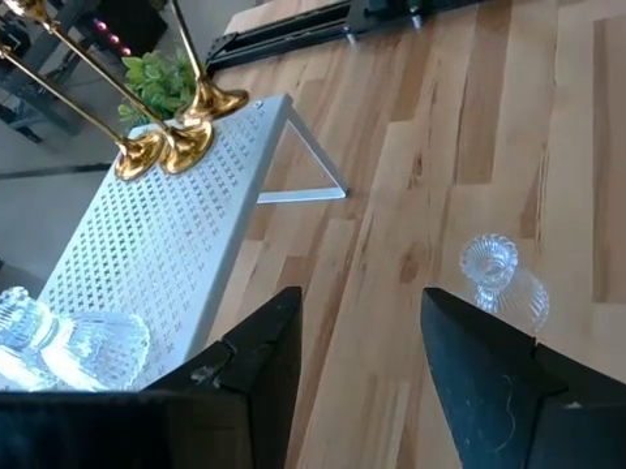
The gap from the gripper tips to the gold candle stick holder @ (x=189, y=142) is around 34.7 cm.
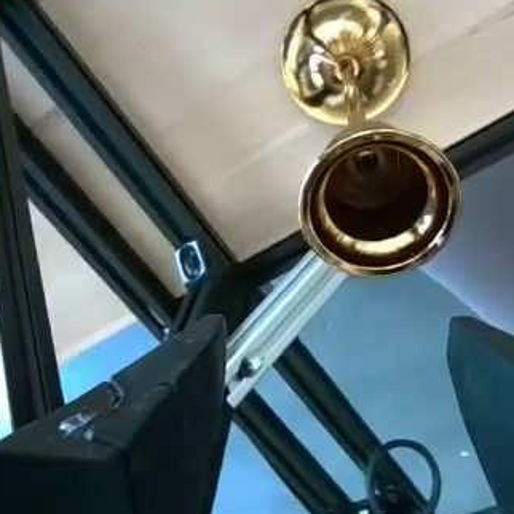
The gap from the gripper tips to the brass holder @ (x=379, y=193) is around 3.5 cm.
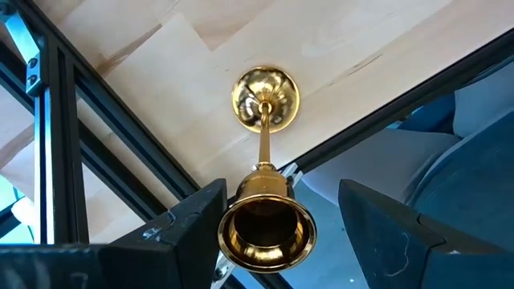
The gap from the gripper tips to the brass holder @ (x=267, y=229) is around 1.8 cm.
